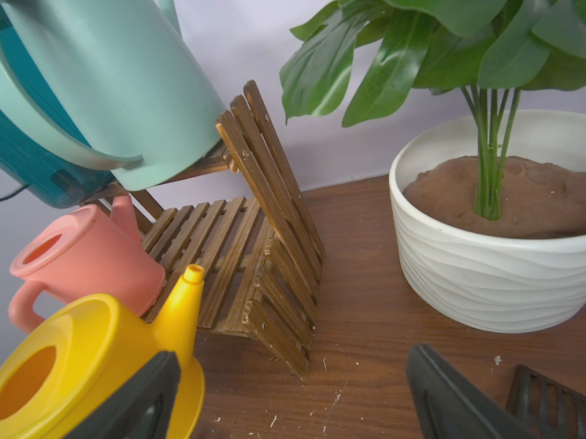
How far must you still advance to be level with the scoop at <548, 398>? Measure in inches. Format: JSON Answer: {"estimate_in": 3.0}
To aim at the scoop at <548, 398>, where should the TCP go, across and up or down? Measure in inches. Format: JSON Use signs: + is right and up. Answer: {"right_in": 9.9, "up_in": -6.1}
